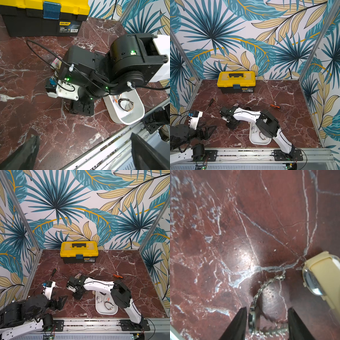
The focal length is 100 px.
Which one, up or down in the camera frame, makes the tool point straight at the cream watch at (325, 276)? Up.
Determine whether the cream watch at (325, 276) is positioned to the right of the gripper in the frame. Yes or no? Yes.
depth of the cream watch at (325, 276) 6.8 cm.
